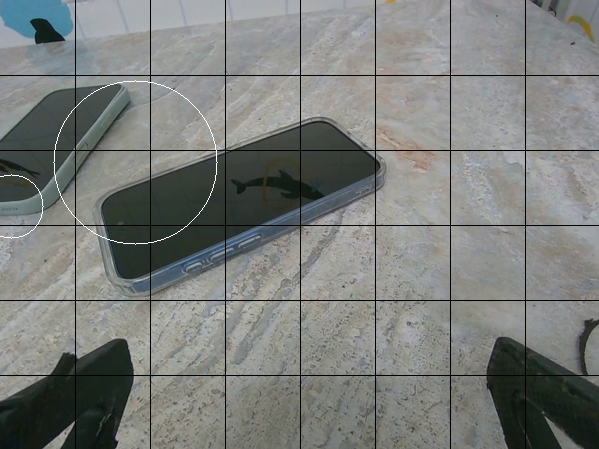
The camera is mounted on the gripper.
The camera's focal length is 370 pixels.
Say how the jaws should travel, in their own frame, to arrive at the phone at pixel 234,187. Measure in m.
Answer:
Left: 0.041 m, then up: 0.004 m, then forward: 0.118 m
